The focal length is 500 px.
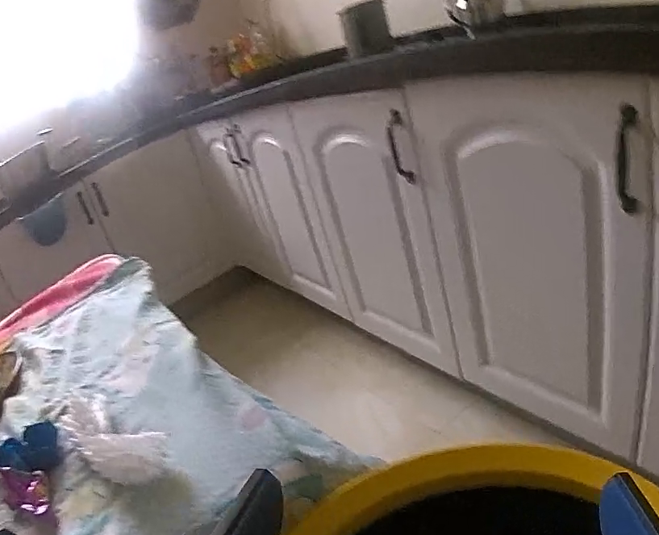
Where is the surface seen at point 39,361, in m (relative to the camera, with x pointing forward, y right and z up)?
(0.528, -0.365, -0.095)

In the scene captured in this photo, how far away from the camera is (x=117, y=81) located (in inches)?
79.23

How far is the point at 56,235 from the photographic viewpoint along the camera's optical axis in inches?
60.44

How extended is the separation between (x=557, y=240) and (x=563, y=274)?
0.052 metres

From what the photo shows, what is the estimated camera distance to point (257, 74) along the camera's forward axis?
1.393 m

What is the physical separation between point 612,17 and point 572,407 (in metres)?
0.825

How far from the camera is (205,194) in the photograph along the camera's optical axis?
183.0cm

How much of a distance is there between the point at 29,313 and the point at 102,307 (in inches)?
12.34

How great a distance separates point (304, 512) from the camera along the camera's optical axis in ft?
0.868

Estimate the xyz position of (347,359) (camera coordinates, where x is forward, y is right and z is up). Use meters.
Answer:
(1.321, 0.046, -0.247)

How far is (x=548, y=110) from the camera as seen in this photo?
0.527m

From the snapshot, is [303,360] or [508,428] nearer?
[508,428]

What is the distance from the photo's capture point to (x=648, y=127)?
0.422 m

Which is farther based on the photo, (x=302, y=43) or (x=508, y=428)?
(x=302, y=43)

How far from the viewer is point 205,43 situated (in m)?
2.154

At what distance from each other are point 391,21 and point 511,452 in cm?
149.8

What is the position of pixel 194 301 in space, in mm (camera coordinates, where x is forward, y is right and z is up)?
(1877, -527, -115)

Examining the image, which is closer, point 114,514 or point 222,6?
point 114,514

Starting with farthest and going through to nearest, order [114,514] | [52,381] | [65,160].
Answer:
[65,160] → [52,381] → [114,514]

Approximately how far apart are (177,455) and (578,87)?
0.526m

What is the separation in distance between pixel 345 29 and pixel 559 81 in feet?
2.950

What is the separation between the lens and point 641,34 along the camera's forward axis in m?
0.367

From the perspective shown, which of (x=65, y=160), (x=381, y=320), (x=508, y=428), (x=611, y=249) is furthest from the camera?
(x=65, y=160)
